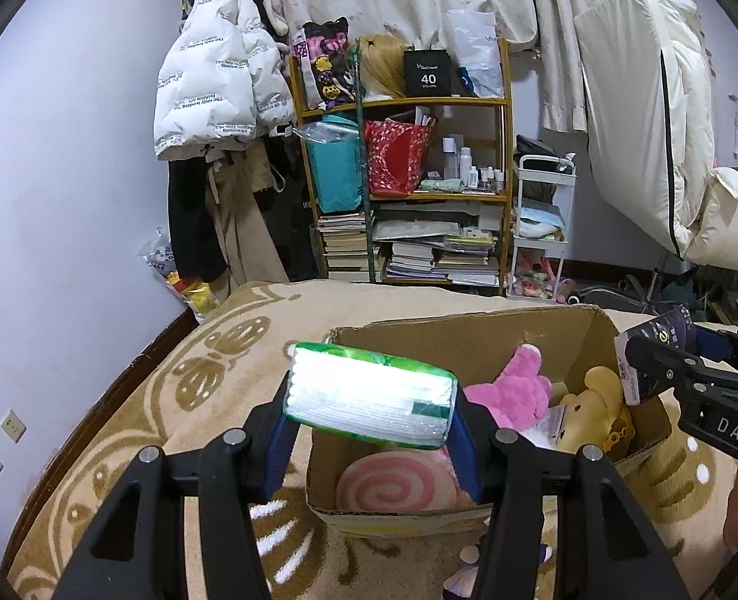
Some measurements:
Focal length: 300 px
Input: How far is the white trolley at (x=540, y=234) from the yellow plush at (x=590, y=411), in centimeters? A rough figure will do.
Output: 83 cm
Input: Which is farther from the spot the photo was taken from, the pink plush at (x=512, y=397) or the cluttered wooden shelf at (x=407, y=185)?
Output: the cluttered wooden shelf
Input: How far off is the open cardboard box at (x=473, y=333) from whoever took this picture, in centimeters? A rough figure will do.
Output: 24 cm
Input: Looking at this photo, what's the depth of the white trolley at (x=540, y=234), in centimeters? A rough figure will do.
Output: 86 cm
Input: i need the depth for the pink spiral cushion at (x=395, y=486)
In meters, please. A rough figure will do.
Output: 0.17 m
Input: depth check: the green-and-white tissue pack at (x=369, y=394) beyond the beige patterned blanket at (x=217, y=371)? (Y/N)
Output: N
